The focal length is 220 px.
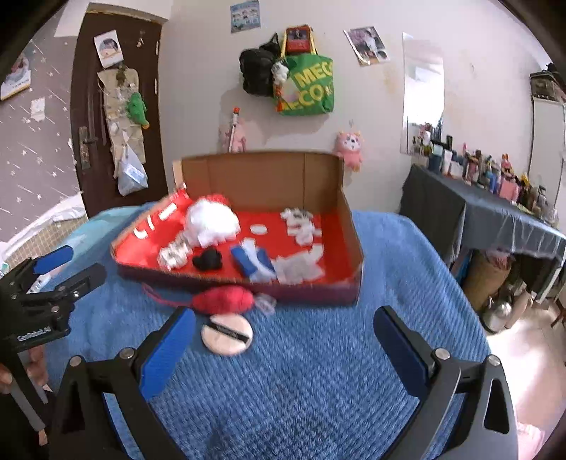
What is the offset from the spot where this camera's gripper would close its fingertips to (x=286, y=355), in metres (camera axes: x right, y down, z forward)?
(0.001, 0.075, 0.071)

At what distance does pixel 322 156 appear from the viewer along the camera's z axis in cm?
40.0

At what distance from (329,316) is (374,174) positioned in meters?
1.272

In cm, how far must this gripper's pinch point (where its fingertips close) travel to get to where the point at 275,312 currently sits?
12.8

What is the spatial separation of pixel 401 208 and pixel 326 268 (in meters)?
1.272

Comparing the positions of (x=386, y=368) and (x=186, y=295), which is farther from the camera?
(x=186, y=295)

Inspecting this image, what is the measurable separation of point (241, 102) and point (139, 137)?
0.752 m

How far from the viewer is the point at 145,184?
3.794 ft

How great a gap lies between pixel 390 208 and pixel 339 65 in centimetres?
100.7

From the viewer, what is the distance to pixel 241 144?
1.260m

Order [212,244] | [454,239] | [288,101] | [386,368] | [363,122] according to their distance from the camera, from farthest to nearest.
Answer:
[363,122] → [288,101] → [454,239] → [212,244] → [386,368]

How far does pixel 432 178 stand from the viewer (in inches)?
34.30

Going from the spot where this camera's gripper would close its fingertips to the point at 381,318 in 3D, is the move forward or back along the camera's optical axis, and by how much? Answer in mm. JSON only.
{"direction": "back", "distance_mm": 29}

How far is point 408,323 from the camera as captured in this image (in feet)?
0.723

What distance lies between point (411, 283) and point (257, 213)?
1.124 feet

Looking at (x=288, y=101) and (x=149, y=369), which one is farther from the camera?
(x=288, y=101)

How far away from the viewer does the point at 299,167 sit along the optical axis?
41.9 cm

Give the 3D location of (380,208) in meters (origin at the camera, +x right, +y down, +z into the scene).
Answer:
(0.666, -0.253, 1.374)

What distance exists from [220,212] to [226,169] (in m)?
0.149

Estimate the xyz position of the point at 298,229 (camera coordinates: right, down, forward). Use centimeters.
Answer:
(2.9, -3.2, 42.0)

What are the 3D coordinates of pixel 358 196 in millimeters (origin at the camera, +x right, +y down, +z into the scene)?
(497, -330, 1361)

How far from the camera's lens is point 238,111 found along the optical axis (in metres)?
1.136

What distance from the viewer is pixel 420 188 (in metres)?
1.018

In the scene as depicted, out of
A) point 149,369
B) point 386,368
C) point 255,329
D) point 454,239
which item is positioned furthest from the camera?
point 454,239

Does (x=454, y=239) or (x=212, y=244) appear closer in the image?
(x=212, y=244)

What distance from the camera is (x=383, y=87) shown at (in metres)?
0.949

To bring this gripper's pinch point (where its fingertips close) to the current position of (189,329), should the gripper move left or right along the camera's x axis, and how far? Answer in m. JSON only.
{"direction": "left", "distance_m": 0.051}
